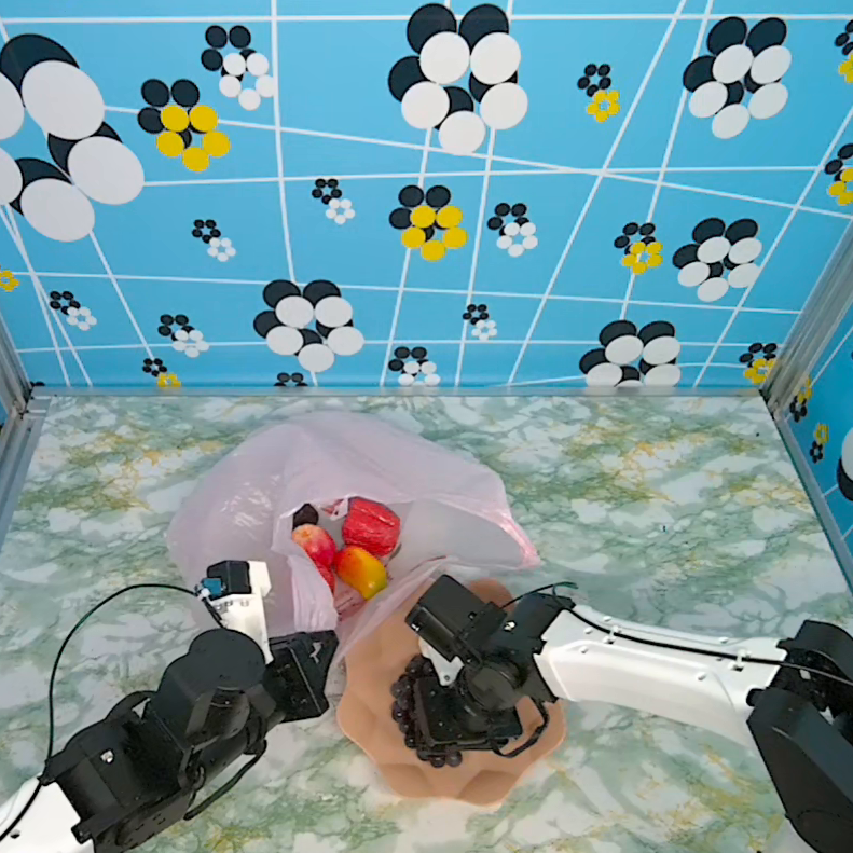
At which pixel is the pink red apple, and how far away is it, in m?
(312, 539), 0.996 m
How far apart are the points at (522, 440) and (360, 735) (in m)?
0.51
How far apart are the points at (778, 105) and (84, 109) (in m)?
0.81
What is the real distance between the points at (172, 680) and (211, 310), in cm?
72.4
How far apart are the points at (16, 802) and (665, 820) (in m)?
0.66
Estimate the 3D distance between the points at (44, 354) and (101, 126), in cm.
39.7
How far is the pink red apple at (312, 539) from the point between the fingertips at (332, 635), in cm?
24.9
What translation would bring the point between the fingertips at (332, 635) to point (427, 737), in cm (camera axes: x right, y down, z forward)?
9.1, 9.8, 0.5
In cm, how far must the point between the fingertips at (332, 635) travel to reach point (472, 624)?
13.6
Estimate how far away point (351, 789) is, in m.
0.85
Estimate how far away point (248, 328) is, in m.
1.19
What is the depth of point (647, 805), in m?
0.85
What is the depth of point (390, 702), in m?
0.90
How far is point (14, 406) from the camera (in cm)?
125.6
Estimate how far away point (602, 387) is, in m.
1.28
